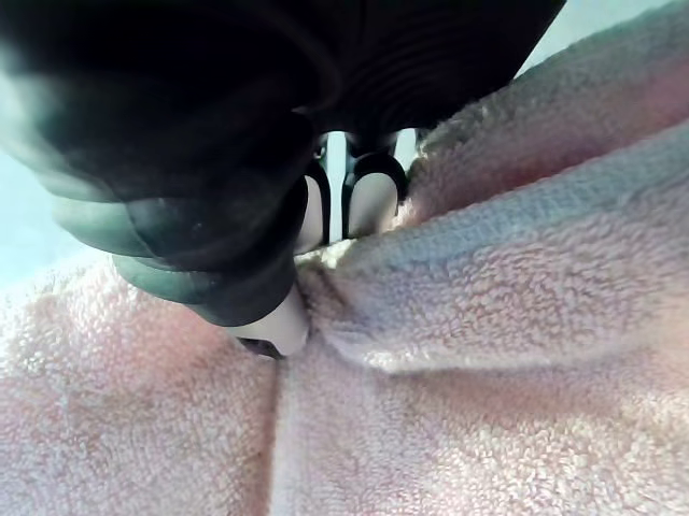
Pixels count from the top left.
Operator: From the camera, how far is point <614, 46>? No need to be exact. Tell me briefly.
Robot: The camera is separated from point <614, 46> by 9 centimetres.
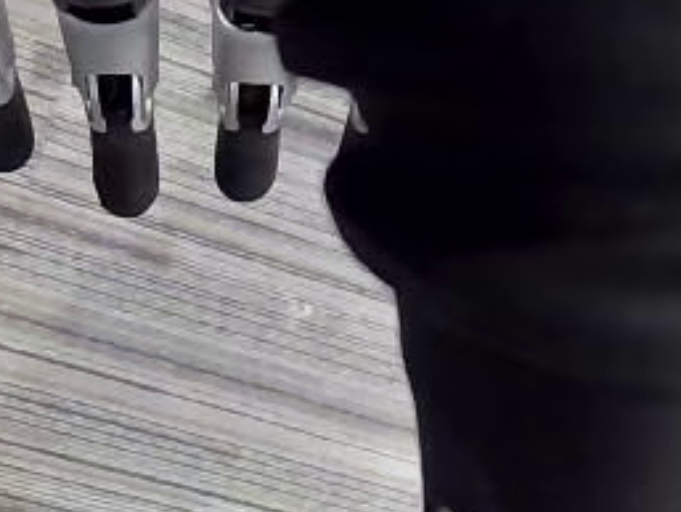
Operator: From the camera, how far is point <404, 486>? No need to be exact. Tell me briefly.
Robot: The camera is separated from point <404, 486> by 64 centimetres.
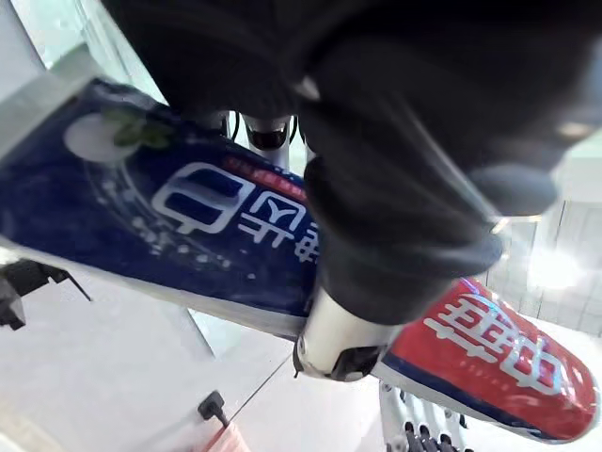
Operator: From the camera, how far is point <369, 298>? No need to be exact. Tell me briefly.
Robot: The camera is separated from point <369, 298> by 7 centimetres.
